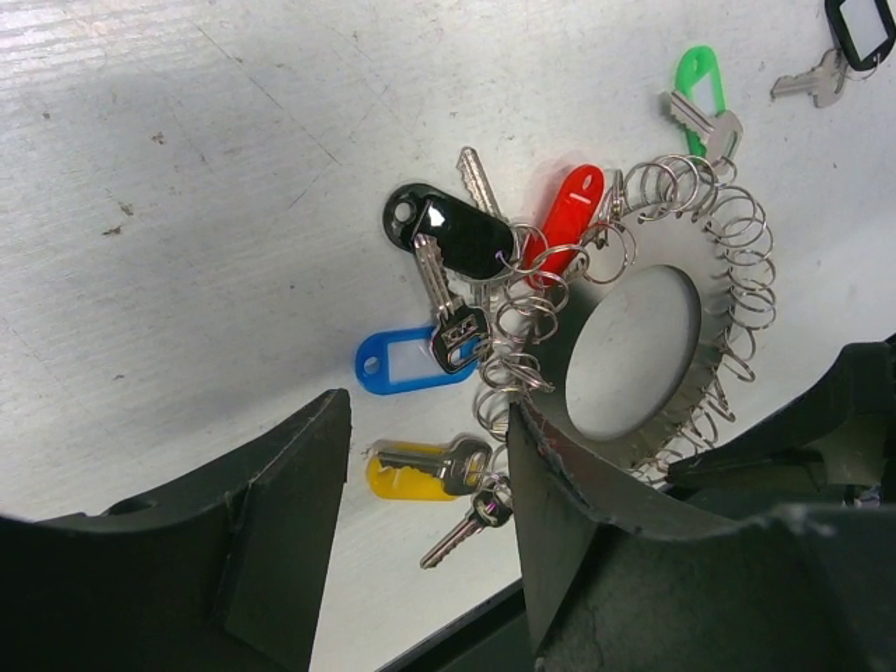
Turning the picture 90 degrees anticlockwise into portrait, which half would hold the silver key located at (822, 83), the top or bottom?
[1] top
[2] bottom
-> [1]
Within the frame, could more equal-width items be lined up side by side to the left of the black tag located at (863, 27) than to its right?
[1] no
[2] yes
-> [2]
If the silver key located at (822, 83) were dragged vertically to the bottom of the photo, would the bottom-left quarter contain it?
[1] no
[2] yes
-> [1]
